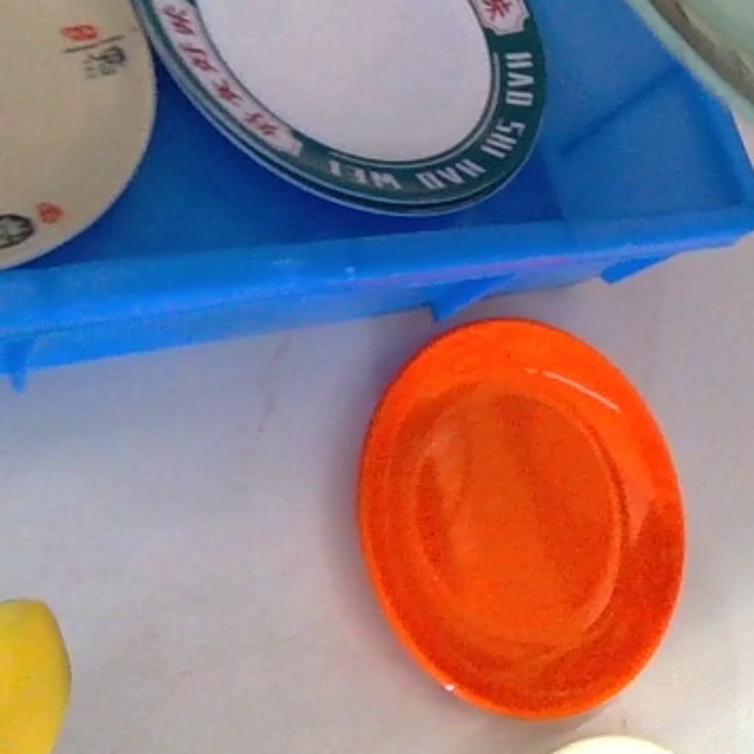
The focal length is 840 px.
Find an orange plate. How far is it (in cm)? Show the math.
Position in the image: (519, 515)
Endpoints: (521, 320), (521, 716)
Size in the image = 716 - 320 = 396 px
Actual size ≈ 14.8 cm
Distance from the camera = focal length · actual size / size in the image = 840 · 14.8 / 396 = 31.4 cm
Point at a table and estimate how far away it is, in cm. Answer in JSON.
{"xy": [210, 524], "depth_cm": 27.0}
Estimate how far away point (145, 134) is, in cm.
27.1
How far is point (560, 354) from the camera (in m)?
0.351
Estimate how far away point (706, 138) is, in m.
0.323
